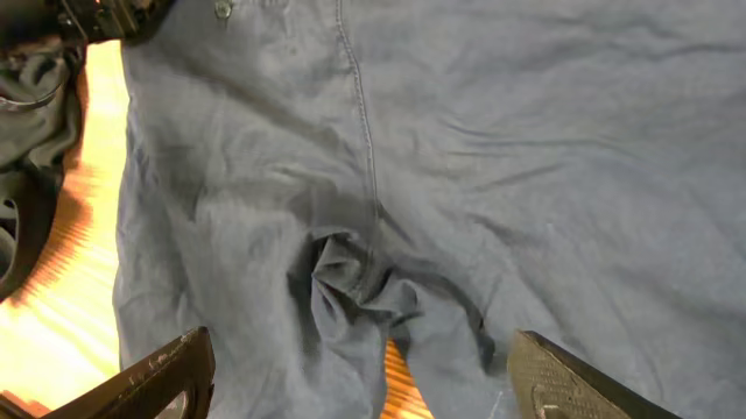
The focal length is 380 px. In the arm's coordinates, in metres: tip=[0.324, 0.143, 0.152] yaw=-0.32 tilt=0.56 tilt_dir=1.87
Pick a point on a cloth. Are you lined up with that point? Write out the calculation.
Cloth: at (436, 174)
Going straight down, the gripper lands at: (457, 266)
Offset right in the image ≈ -0.013 m
Offset up in the image ≈ 0.061 m
Image right, in the arm's axes = (cos(yaw), sin(yaw)) = (cos(-0.32), sin(-0.32)) = (0.949, -0.315)
Image up, in the arm's axes = (-sin(yaw), cos(yaw)) = (0.315, 0.949)
Move = offset right × image right + offset up × image up = -0.013 × (0.949, -0.315) + 0.061 × (0.315, 0.949) = (0.007, 0.062) m
New position = tip + move = (0.324, 0.143) + (0.007, 0.062) = (0.331, 0.205) m
Distance to move = √(0.007² + 0.062²) = 0.062 m
Lined up (within 0.02 m)? 0.062 ≥ 0.02, so no
